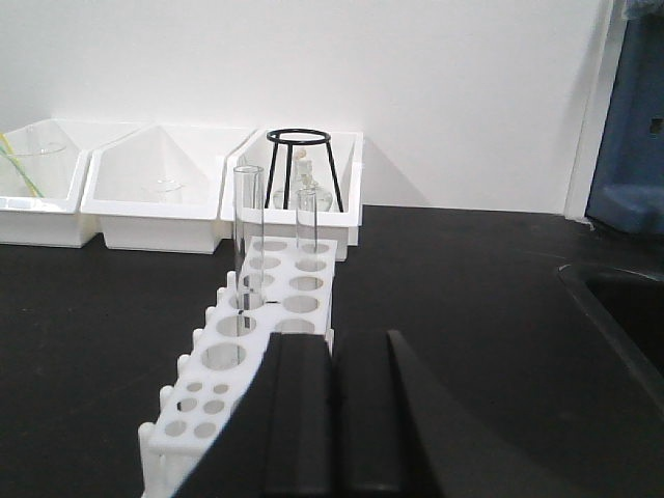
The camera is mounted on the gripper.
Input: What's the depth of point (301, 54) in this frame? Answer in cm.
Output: 72.4 cm
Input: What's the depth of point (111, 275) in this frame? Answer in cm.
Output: 55.6 cm
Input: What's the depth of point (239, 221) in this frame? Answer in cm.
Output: 30.4 cm
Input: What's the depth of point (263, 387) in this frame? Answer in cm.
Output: 9.1 cm
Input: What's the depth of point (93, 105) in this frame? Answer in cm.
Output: 77.0 cm
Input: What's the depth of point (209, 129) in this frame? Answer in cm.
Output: 76.3 cm
